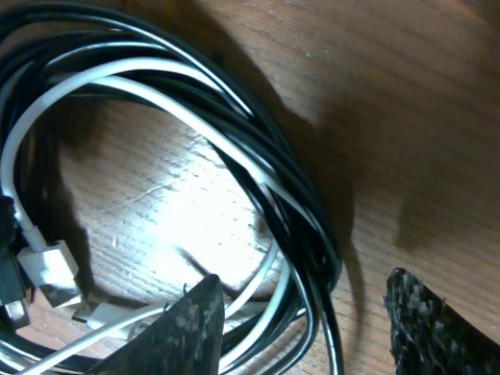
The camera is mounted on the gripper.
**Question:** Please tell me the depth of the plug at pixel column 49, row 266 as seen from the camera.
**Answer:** 11.5 cm

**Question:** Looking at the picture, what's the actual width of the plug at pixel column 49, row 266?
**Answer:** 1.6 cm

